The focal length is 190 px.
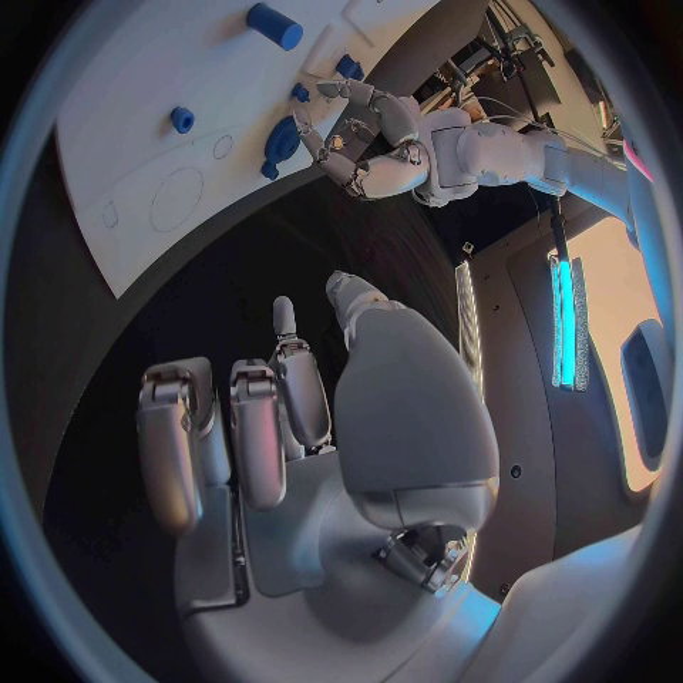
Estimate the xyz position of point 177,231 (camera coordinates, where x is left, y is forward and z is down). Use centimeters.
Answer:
(18.7, 16.5, -10.4)

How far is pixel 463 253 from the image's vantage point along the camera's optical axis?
100.76 inches

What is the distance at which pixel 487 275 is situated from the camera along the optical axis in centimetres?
213.0

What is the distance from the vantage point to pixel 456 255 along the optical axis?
2.620 m

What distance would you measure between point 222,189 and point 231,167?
29 millimetres

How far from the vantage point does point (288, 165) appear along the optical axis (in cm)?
28.5

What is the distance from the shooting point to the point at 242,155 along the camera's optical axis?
170 mm

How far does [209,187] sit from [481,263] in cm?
323.3

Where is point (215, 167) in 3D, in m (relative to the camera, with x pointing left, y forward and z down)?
(0.130, 0.149, -0.150)

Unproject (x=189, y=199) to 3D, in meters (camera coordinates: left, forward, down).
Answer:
(0.160, 0.151, -0.123)

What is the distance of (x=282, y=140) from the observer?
189 millimetres

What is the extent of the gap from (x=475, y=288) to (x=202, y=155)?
9.896 ft

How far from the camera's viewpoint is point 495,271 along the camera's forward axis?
2014mm

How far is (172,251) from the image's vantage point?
0.592 ft

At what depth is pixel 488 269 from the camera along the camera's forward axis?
7.023 feet

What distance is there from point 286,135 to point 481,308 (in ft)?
8.794
